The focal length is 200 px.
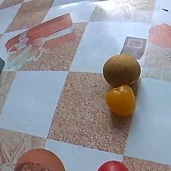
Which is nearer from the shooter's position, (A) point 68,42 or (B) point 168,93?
(B) point 168,93

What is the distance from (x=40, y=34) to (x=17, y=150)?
0.13m

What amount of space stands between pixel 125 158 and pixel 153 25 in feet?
0.42

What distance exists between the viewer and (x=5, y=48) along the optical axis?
0.790 feet

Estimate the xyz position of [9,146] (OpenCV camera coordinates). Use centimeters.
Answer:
(-7.2, 5.3, 16.7)

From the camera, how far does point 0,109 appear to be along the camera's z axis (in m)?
0.19

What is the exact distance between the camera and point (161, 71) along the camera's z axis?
15.0 cm

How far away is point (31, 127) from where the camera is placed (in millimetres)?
167

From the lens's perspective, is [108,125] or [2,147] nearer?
[108,125]

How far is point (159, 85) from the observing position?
14.5 cm

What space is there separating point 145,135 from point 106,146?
0.096 feet

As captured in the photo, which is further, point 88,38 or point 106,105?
point 88,38

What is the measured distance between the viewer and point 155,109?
5.39 inches

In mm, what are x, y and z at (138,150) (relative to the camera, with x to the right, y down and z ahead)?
(37, 45, 127)

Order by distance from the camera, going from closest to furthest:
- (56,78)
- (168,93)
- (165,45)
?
(168,93) < (165,45) < (56,78)

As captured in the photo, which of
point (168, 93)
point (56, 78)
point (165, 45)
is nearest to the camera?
point (168, 93)

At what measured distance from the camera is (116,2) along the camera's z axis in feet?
0.69

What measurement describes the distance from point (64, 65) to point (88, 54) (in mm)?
25

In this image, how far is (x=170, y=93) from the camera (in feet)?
0.46

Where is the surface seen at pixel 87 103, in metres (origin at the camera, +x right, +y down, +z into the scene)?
(0.001, 0.015, 0.159)

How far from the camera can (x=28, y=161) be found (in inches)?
6.02

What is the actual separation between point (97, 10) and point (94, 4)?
0.01 metres

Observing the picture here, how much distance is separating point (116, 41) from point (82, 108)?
7.1 cm
